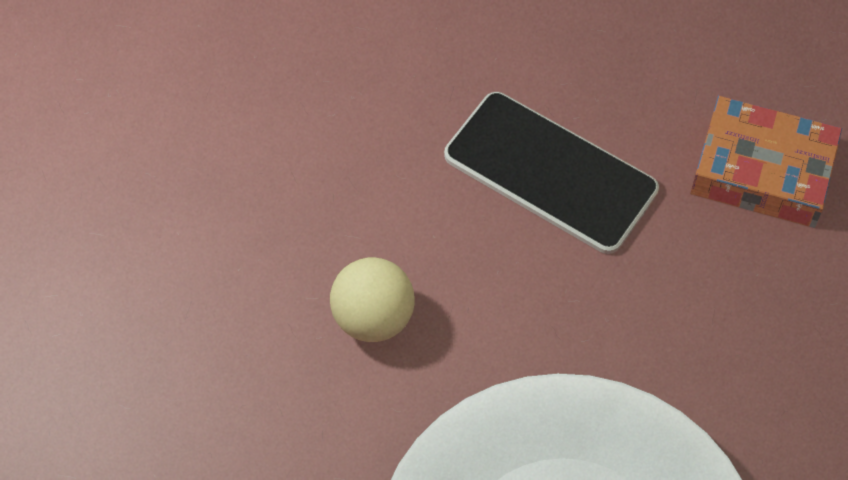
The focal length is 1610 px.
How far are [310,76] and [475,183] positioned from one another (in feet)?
0.502

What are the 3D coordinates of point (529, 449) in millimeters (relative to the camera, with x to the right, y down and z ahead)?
(69, 137, 1054)

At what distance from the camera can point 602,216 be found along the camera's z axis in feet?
3.726

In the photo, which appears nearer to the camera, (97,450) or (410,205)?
(97,450)

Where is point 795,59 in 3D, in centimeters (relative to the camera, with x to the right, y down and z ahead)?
(27.8, -13.5, 121.0)

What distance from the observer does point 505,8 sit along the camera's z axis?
48.55 inches

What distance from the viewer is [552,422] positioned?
1.057 meters

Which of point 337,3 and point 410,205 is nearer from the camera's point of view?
point 410,205

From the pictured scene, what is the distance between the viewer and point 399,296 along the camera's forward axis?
3.481 feet

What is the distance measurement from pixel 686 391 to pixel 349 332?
0.229 metres

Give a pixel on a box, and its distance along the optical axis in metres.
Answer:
(767, 161), 1.133 metres

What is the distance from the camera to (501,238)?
1137 millimetres

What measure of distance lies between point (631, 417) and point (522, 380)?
75mm

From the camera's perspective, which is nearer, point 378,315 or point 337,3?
point 378,315

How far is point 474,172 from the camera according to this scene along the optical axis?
1.154 meters

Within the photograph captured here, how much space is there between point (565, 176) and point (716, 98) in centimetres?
13.6

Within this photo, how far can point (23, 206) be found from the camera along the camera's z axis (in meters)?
1.151

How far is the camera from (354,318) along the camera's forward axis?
105.9cm
